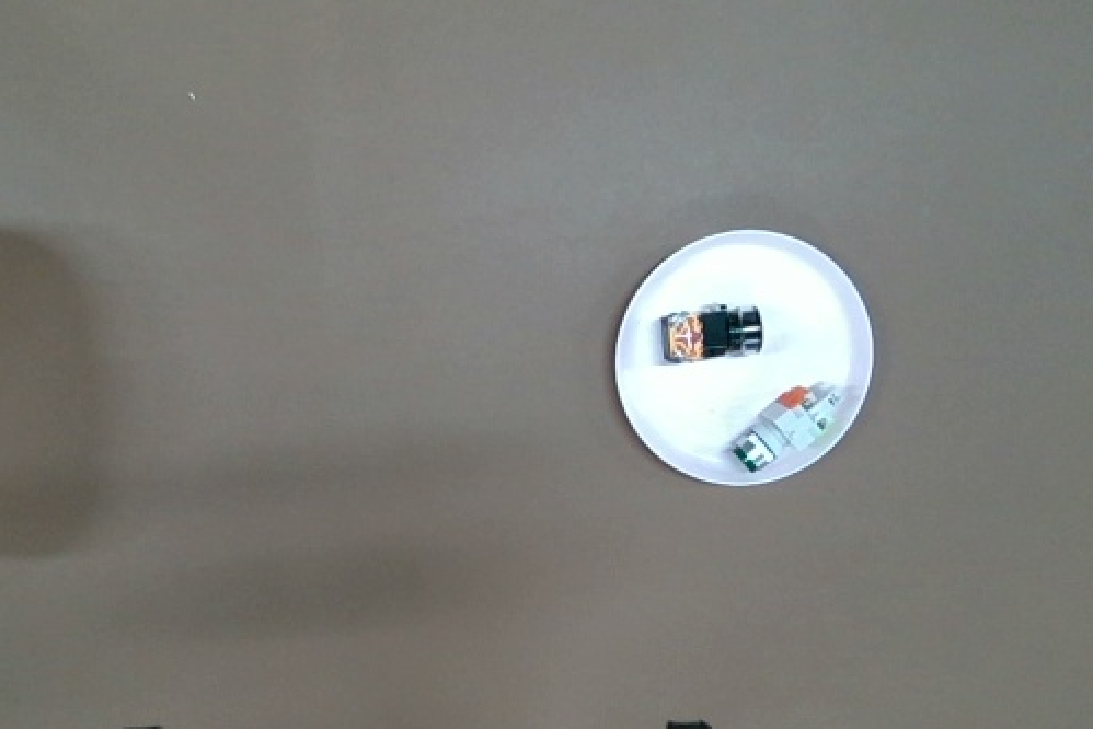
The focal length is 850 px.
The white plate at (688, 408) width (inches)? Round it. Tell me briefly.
Side to side, the width of the white plate at (688, 408) is about 7 in.
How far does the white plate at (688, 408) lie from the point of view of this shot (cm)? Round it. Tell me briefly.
The distance from the camera to the white plate at (688, 408) is 63 cm.
